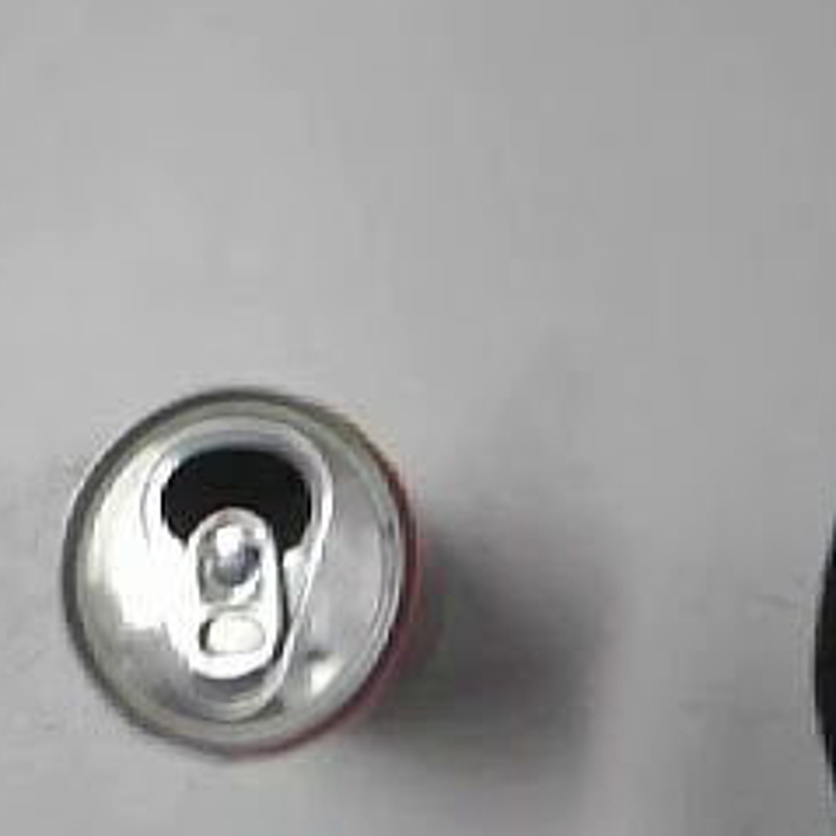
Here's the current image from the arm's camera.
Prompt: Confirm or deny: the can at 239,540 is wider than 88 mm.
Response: Nope.

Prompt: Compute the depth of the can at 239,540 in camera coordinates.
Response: The depth is 25.9 cm.

